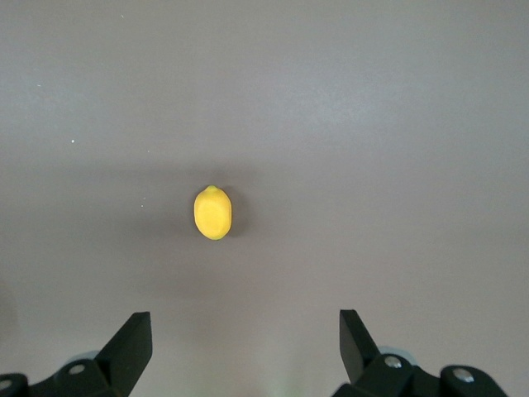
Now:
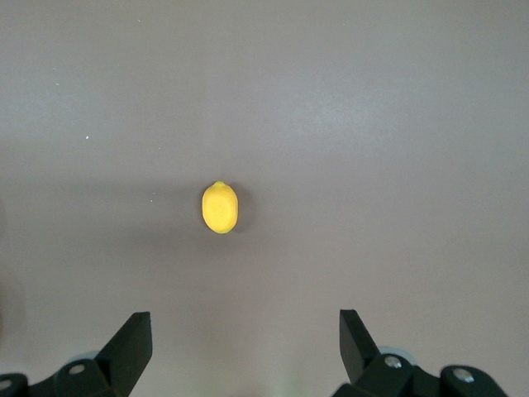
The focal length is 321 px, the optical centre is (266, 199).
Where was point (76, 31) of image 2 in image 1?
[56, 28]
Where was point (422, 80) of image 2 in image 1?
[424, 76]
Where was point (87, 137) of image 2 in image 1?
[72, 141]
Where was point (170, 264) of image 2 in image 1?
[164, 270]
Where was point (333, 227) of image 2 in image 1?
[331, 231]
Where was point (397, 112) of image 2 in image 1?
[397, 110]
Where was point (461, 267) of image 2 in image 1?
[463, 269]
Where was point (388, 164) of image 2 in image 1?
[388, 164]
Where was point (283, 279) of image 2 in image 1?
[280, 284]
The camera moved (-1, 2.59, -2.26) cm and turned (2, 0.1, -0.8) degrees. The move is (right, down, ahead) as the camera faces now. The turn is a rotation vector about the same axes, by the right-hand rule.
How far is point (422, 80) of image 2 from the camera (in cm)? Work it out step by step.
In image 1: (424, 76)
Lens distortion: small
Without the rotation = (424, 76) rotated by (-2, -0.1, 0.8) degrees = (423, 91)
Disparity in y = 91 − 80 = 11 px
Pixels from centre = 91 − 199 = -108 px
Depth = (focal length × move down − pixels from centre × move ahead) ÷ disparity = (321 × 2.59 − (-108) × (-2.26)) ÷ 11 = (831.39 − 244.08) ÷ 11 = 587.31 ÷ 11 = 53.4 cm
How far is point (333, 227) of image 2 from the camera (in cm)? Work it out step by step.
In image 1: (331, 231)
Lens distortion: small
Without the rotation = (331, 231) rotated by (-2, -0.1, 0.8) degrees = (330, 243)
Disparity in y = 243 − 227 = 16 px
Pixels from centre = 243 − 199 = 44 px
Depth = (focal length × move down − pixels from centre × move ahead) ÷ disparity = (321 × 2.59 − 44 × (-2.26)) ÷ 16 = (831.39 − (-99.44)) ÷ 16 = 930.83 ÷ 16 = 58.2 cm
